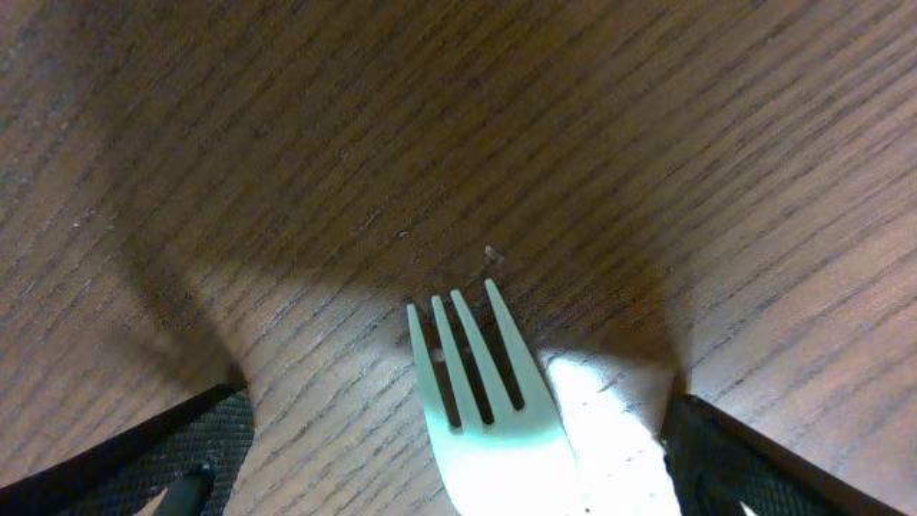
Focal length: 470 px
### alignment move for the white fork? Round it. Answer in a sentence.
Jog 1 centimetre to the right and 0 centimetres down.

